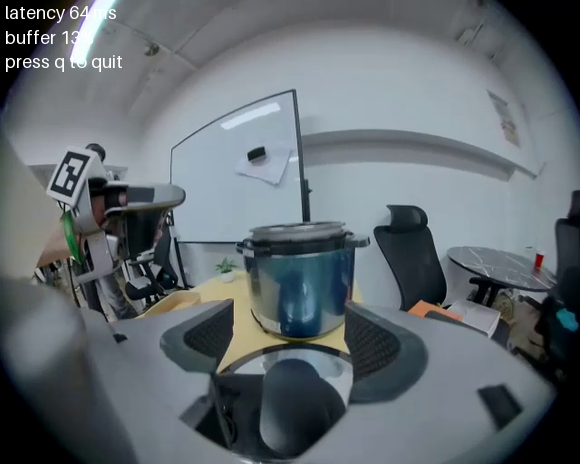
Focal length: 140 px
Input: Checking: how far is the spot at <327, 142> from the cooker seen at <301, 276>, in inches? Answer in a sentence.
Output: They're about 38 in apart.
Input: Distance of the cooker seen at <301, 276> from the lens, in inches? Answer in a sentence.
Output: I'd estimate 8 in.
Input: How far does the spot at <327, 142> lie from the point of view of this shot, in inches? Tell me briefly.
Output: 32 in from the camera.
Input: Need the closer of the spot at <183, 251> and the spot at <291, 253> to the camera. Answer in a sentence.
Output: The spot at <291, 253> is in front.
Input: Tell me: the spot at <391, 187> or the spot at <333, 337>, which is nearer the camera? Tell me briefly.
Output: Closer: the spot at <333, 337>
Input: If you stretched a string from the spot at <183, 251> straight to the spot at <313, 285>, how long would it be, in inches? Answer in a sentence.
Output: I get 73 in.
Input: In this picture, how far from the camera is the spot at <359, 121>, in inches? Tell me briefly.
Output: Somewhere near 24 in.
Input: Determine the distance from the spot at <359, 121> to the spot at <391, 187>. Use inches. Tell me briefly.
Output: ~18 in
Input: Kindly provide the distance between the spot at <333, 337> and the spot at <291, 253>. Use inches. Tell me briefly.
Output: About 8 in.
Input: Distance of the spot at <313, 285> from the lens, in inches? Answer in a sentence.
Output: The depth is 8 in.
